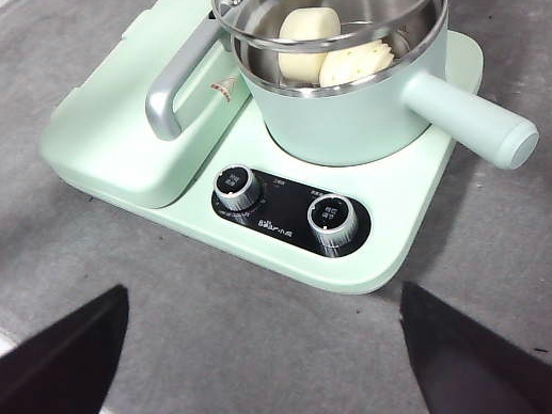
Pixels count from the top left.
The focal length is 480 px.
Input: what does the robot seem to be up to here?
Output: it looks like a cooking task, with pale food sitting in a pot on a mint green electric cooker.
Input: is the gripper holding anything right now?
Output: no, the gripper's jaws are open and empty.
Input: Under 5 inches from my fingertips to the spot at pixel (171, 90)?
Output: No.
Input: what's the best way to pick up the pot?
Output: grip its long side handle and keep it level
